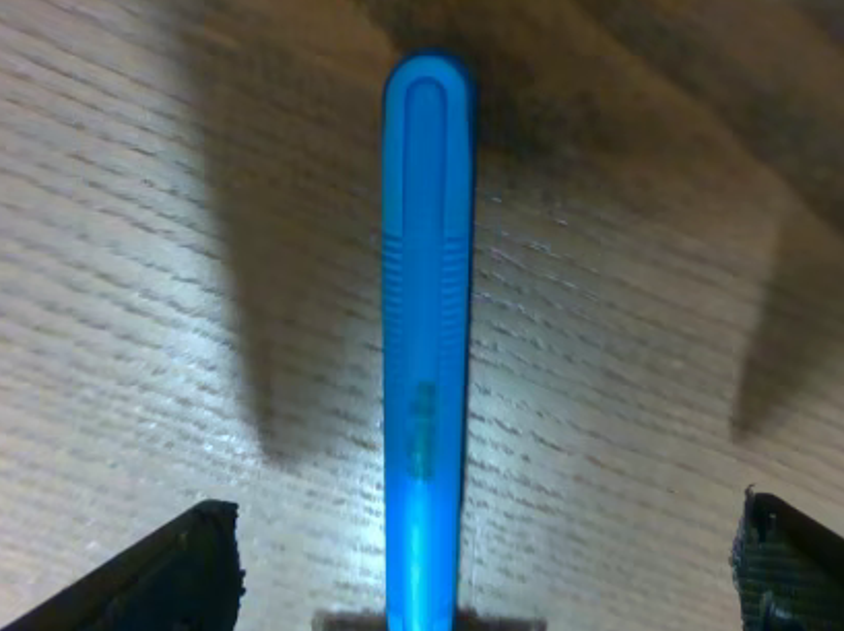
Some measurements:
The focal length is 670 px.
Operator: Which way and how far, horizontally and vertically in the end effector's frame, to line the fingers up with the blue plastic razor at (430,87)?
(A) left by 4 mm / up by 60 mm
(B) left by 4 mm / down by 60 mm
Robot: A
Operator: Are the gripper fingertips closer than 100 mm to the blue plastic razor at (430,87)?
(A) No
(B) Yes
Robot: B
